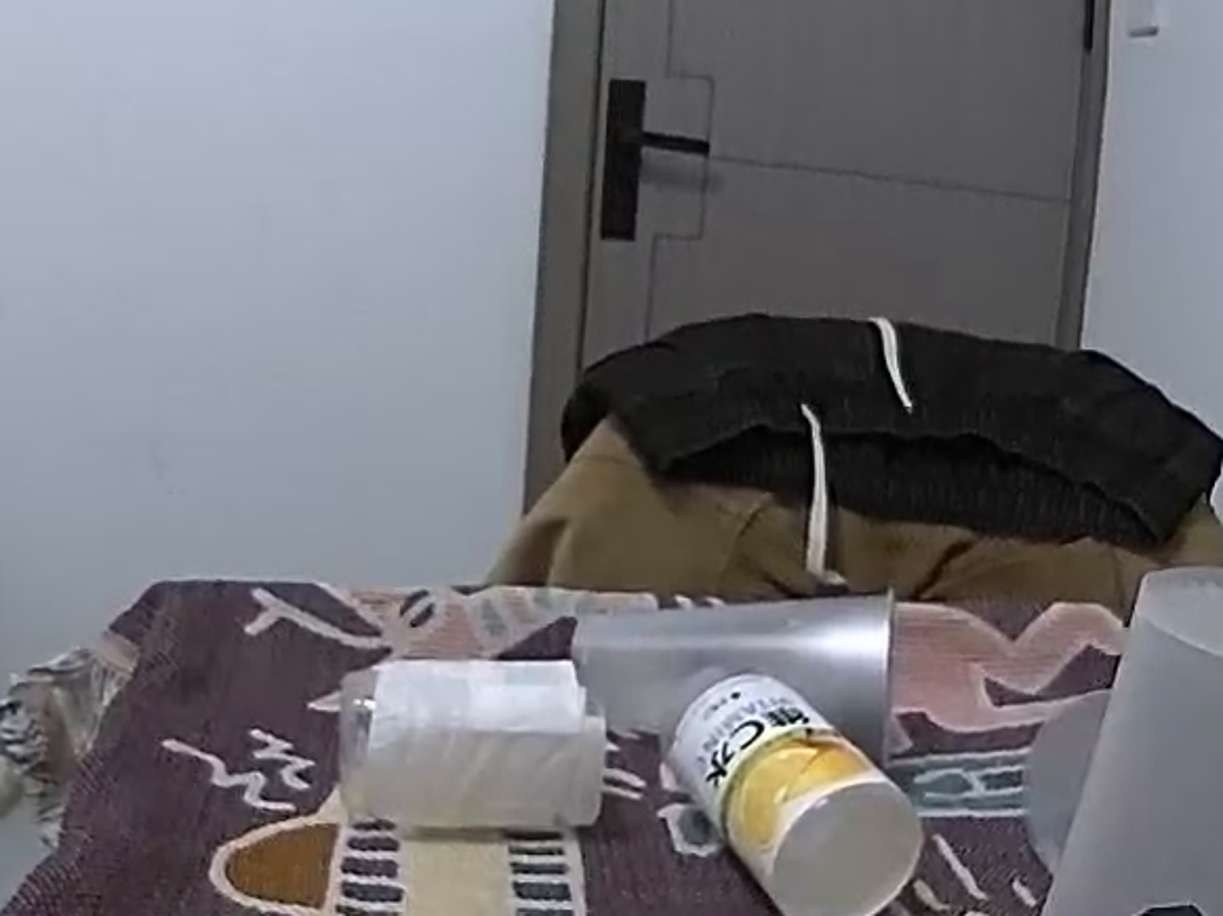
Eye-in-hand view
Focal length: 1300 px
If the picture were flipped upside down, would the draped chair at (876, 443) be below the wrapped white roll at (464, 746)?
a. yes
b. no
=> a
After img = np.flipud(img), which side of the draped chair at (876, 443) is the wrapped white roll at (464, 746) on, right or left?
a. left
b. right
=> a
If the robot pushed the wrapped white roll at (464, 746) sideways toward the draped chair at (876, 443), would it push to the right or left, as seen by the camera?
a. left
b. right
=> b
If the gripper always grabs whichever remaining object is closest to the camera, would it grab the wrapped white roll at (464, 746) earlier than the draped chair at (876, 443)?
a. no
b. yes
=> b
Is the claim 'the draped chair at (876, 443) is nearer the camera than the wrapped white roll at (464, 746)' true?
a. yes
b. no
=> b
